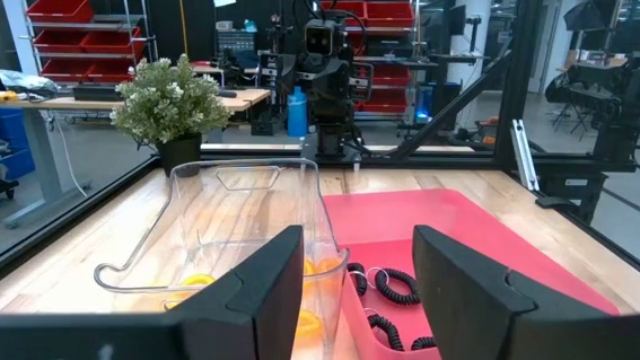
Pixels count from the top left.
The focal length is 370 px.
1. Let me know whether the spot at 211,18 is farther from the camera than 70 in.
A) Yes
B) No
A
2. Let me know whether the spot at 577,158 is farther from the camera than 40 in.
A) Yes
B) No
B
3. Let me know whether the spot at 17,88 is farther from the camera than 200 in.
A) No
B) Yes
A
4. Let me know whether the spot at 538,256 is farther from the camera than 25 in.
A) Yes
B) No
B
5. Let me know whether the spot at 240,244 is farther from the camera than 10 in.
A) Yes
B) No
A
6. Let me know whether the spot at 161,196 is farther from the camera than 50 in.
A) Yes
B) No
B
